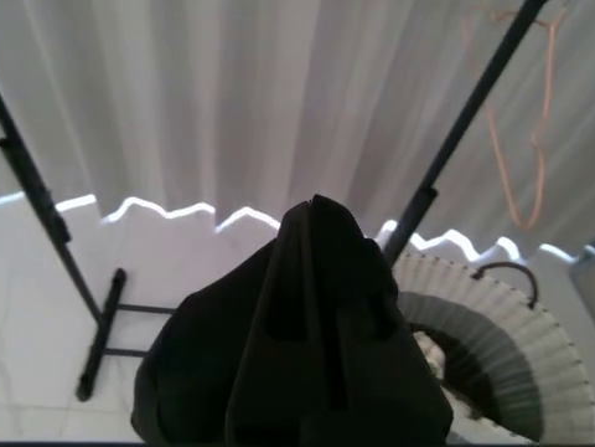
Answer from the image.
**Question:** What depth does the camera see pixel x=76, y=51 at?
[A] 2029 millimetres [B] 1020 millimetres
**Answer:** B

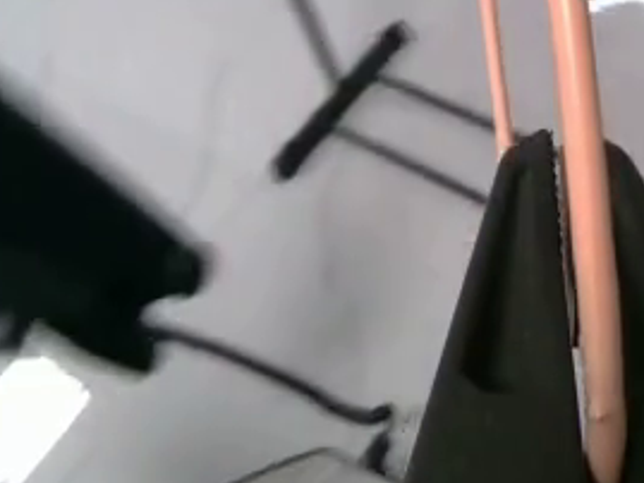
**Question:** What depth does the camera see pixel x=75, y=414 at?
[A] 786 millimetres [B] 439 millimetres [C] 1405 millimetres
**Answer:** C

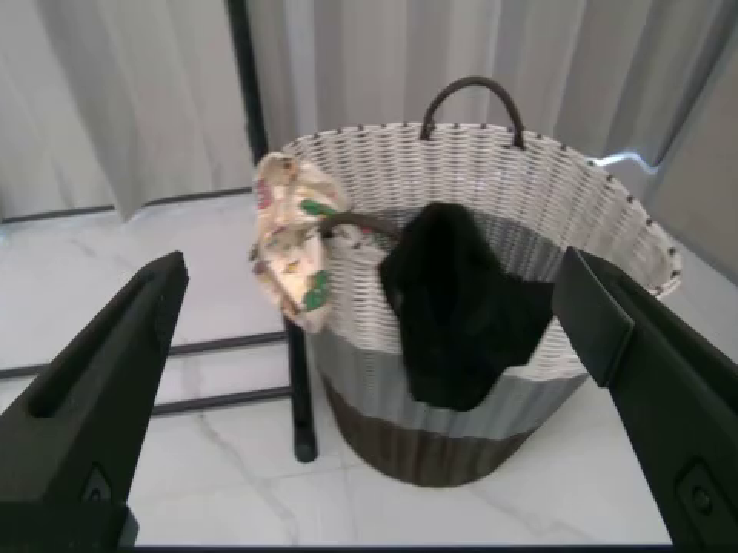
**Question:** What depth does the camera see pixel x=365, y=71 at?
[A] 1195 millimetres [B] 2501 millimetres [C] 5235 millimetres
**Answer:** A

